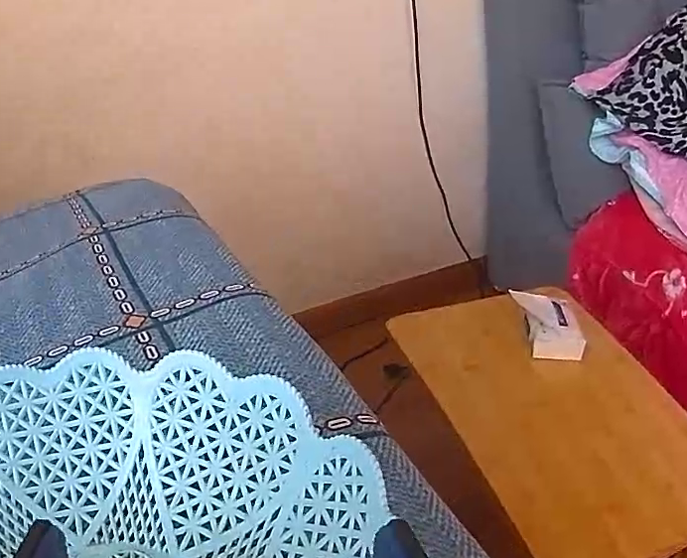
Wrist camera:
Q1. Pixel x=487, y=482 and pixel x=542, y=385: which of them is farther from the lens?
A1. Pixel x=542, y=385

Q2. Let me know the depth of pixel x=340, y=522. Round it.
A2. 18cm

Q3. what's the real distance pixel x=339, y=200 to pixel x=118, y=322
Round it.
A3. 108cm

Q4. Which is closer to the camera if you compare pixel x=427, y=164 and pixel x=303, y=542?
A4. Pixel x=303, y=542

